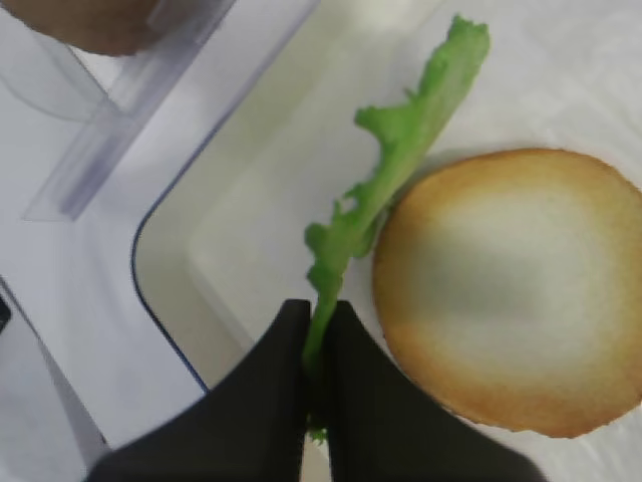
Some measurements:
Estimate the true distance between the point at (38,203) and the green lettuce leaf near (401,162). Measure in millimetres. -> About 241 mm
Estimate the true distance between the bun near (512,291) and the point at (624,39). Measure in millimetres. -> About 91 mm
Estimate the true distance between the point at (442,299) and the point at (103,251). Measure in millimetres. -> About 188 mm
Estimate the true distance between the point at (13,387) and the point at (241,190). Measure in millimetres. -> About 253 mm
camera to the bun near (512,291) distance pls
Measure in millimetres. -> About 163 mm
